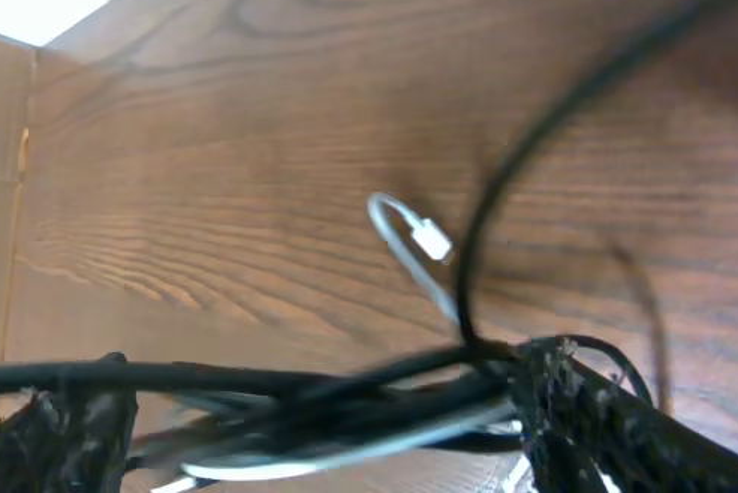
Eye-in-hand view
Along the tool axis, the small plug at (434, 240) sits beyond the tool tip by 165 mm.
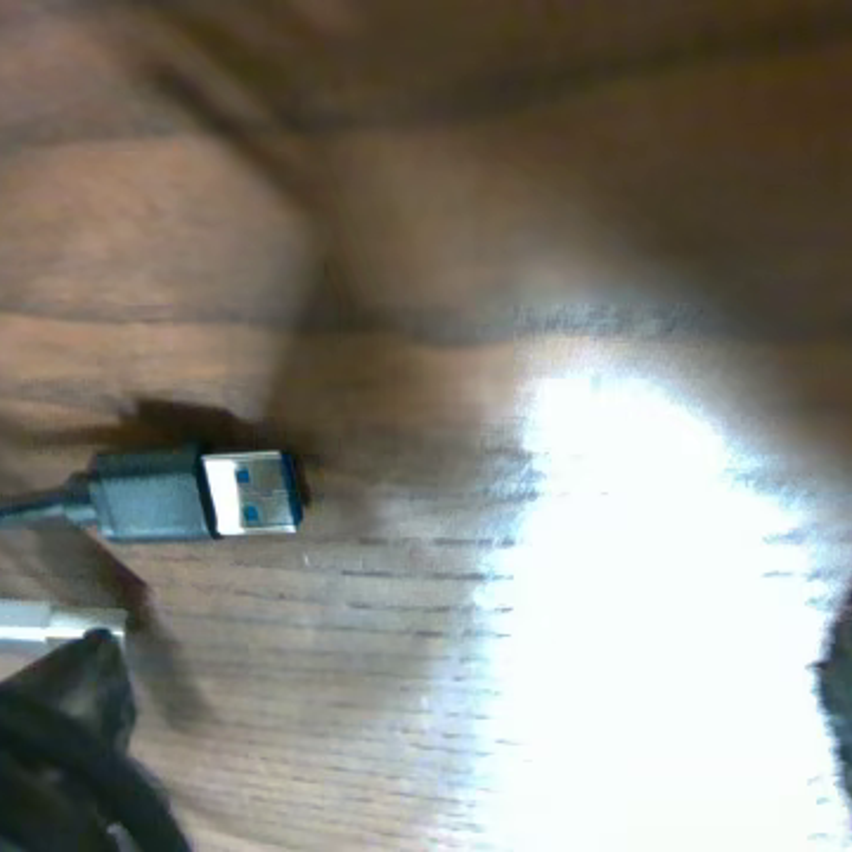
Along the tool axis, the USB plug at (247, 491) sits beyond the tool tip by 29 mm.
